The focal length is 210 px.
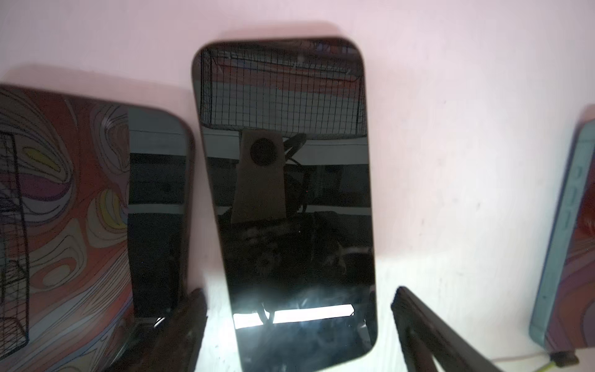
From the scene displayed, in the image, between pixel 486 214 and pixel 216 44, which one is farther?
pixel 486 214

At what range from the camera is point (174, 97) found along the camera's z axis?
8.6 cm

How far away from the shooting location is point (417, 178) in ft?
0.373

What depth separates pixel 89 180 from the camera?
0.255 feet

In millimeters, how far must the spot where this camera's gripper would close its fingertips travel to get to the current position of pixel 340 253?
28

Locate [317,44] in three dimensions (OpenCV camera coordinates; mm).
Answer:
(8, -57, 91)

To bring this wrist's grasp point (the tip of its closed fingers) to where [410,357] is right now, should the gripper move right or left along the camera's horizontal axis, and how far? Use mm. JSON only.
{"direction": "right", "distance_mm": 43}

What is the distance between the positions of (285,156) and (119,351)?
0.342 feet

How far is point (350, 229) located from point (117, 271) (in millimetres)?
101

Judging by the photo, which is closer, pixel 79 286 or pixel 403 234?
pixel 79 286

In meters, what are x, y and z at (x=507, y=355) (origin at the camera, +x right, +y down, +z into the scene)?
(0.145, 0.112, 0.144)

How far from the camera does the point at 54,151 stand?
7.4 centimetres

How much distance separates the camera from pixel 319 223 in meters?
0.100

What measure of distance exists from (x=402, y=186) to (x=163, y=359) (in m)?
0.122

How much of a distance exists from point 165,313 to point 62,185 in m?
0.061

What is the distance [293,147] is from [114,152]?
69 millimetres

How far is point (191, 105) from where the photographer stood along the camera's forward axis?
87 millimetres

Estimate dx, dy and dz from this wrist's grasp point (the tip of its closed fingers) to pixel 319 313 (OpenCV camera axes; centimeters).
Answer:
(1.1, 1.2, 1.0)

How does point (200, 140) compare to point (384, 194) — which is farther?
point (384, 194)

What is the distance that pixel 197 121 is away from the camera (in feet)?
0.289

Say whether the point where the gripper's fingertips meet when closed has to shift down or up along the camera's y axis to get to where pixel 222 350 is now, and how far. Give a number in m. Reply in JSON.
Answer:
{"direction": "down", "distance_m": 0.026}

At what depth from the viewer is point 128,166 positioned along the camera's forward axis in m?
0.080

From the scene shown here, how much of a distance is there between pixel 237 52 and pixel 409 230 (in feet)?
0.391

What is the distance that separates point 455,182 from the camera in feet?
0.390

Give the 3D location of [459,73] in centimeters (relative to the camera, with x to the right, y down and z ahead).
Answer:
(8.7, -5.5, 11.1)
